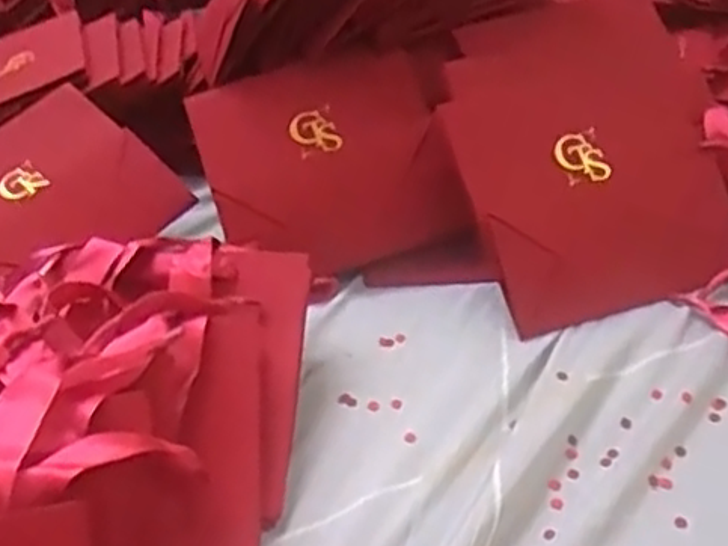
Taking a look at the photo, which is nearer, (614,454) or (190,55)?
(614,454)

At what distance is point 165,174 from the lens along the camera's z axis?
1.895 feet

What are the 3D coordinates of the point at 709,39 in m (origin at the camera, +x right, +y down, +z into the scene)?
(0.273, -0.184, 0.733)

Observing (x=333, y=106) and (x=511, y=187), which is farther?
(x=333, y=106)

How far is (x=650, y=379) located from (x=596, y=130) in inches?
6.09

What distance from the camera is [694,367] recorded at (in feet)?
1.515

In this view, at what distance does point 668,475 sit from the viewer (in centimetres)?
41.2

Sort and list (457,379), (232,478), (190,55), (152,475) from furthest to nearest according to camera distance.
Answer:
1. (190,55)
2. (457,379)
3. (232,478)
4. (152,475)

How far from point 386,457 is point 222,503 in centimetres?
8.3

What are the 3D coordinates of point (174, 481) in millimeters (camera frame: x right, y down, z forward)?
(-75, 83, 366)

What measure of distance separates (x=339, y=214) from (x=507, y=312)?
114 mm

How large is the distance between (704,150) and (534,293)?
0.134m

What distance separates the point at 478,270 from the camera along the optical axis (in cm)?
54.0

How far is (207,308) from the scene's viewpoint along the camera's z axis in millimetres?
435

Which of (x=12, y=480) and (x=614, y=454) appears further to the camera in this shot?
(x=614, y=454)

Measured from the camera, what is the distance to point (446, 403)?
45.7 centimetres

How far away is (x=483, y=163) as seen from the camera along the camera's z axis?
1.694 feet

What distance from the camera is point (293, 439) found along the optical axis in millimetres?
431

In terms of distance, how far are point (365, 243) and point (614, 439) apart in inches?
7.22

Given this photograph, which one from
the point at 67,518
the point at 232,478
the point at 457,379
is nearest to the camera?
the point at 67,518

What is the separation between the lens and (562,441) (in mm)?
430

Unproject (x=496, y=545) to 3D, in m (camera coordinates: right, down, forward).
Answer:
(0.055, 0.113, 0.386)

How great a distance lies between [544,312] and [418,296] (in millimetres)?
76
